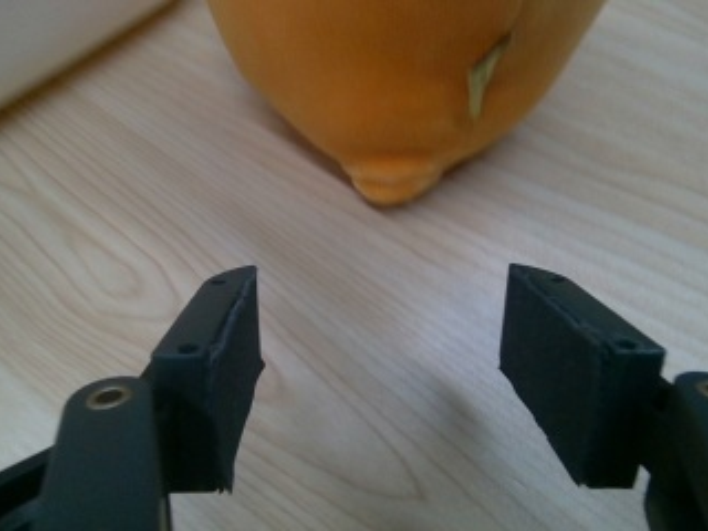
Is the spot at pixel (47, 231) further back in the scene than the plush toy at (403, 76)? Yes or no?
yes
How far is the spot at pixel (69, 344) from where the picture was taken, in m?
The camera is 0.125 m from the spot at pixel (69, 344).
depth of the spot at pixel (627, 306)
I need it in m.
It's about 0.138 m away.
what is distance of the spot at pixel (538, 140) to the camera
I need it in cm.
17.0 cm or so.
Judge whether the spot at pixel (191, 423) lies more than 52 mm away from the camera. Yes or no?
yes
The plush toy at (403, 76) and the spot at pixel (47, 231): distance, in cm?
11.5 cm or so.
